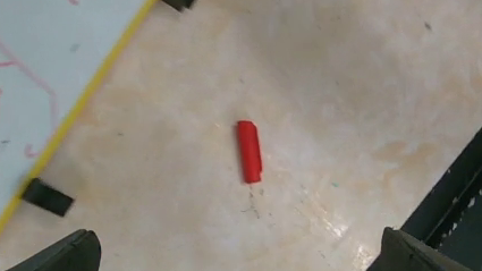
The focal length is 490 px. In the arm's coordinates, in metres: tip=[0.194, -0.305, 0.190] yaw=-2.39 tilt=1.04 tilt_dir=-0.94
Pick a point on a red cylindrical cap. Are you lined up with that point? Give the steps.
Red cylindrical cap: at (248, 144)
Spot straight below the gripper: (183, 250)
Error right in the image ~ 0.042 m
Error up in the image ~ 0.071 m
Image right, in the arm's axes = (cos(yaw), sin(yaw)) = (cos(-2.39), sin(-2.39)) = (-0.731, -0.683)
Image up, in the arm's axes = (-sin(yaw), cos(yaw)) = (0.683, -0.731)
Move = error right * image right + error up * image up = 0.042 * (-0.731, -0.683) + 0.071 * (0.683, -0.731) = (0.018, -0.081) m
New position = tip + move = (0.194, -0.305) + (0.018, -0.081) = (0.212, -0.386) m
Distance to move = sqrt(0.018**2 + (-0.081)**2) = 0.083 m
Lined up (within 0.02 m)? 0.083 >= 0.02, so no
